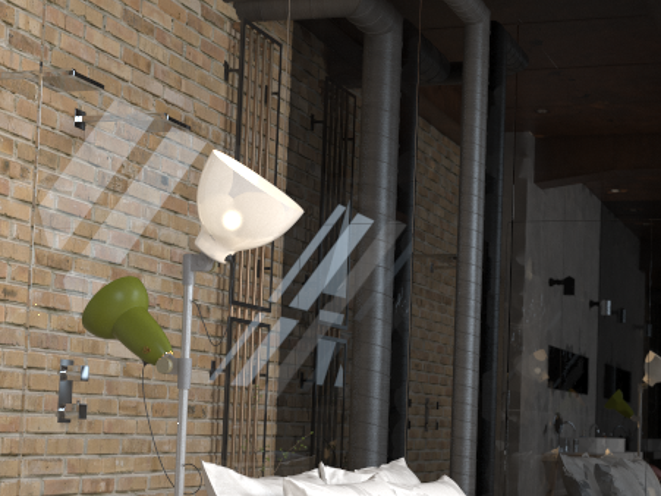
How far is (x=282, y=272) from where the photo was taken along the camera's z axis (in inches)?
181

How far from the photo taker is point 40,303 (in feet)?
10.8

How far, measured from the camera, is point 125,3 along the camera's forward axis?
369 cm

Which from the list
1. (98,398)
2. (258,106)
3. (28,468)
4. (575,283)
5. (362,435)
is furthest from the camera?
(575,283)

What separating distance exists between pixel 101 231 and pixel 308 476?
1.14 m

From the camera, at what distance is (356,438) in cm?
523

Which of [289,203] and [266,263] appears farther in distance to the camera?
[266,263]

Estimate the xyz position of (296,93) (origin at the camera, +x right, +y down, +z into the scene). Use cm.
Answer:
(-12, -55, 474)

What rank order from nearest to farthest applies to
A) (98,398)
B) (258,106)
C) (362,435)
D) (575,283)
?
1. (98,398)
2. (258,106)
3. (362,435)
4. (575,283)

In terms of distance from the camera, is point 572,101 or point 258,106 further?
point 572,101

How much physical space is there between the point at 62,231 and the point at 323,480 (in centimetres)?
145

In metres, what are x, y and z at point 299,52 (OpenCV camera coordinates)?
(-0.11, -0.70, 4.77)

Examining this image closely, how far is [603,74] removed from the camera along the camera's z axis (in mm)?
6591

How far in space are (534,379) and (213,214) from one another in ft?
12.1

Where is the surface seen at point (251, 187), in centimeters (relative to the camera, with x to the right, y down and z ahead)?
(-18, -14, 308)

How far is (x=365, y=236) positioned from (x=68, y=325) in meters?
2.13

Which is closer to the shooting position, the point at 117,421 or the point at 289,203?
the point at 289,203

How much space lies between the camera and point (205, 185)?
3.14m

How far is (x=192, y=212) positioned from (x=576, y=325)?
2.99 metres

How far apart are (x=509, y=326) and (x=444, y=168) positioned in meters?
0.91

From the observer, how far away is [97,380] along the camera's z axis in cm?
351

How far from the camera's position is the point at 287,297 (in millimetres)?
4639

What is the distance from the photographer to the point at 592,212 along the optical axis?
6.51 metres
